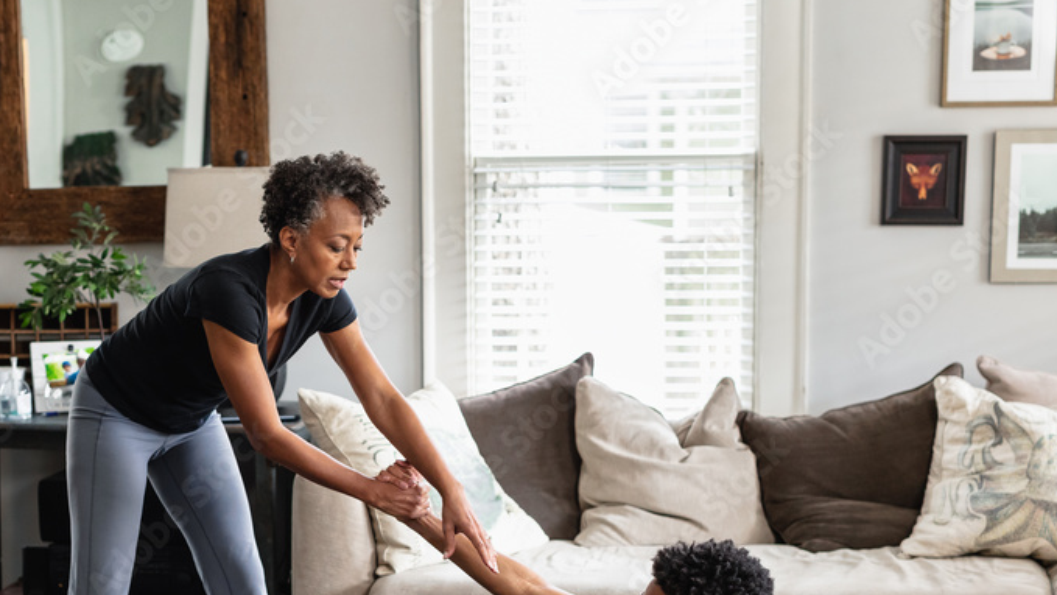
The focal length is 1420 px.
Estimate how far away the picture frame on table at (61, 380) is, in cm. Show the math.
Opposite edges: (65, 340), (65, 413)
Real size ≈ 19.7 cm
Size in pixels = 413 - 340 = 73 px
Distance from the camera = focal length × real size / size in pixels = 1420 × 19.7 / 73 = 383.2 cm
